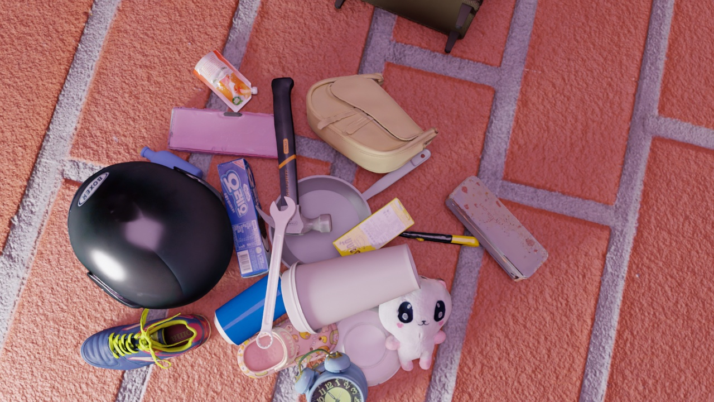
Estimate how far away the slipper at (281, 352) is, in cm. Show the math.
Opposite edges: (238, 365), (335, 324)
True span parallel to the image plane ≈ 19.5 cm
Span in the image = sqrt((335 - 238)^2 + (365 - 324)^2) = 105 px
Focal length ≈ 510 px
Distance from the camera = focal length * true span / span in the image = 510 * 19.5 / 105 = 94.7 cm
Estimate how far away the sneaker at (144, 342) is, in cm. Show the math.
Opposite edges: (83, 342), (209, 336)
True span parallel to the image plane ≈ 23.0 cm
Span in the image = sqrt((209 - 83)^2 + (342 - 336)^2) = 126 px
Distance from the camera = focal length * true span / span in the image = 510 * 23.0 / 126 = 93.1 cm
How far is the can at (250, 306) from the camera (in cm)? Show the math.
Opposite edges: (215, 326), (280, 281)
True span parallel to the image plane ≈ 14.7 cm
Span in the image = sqrt((280 - 215)^2 + (326 - 281)^2) = 79 px
Distance from the camera = focal length * true span / span in the image = 510 * 14.7 / 79 = 94.9 cm
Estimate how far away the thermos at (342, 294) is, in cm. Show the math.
Opposite edges: (283, 302), (418, 277)
True span parallel to the image plane ≈ 23.9 cm
Span in the image = sqrt((418 - 283)^2 + (302 - 277)^2) = 137 px
Distance from the camera = focal length * true span / span in the image = 510 * 23.9 / 137 = 89.0 cm
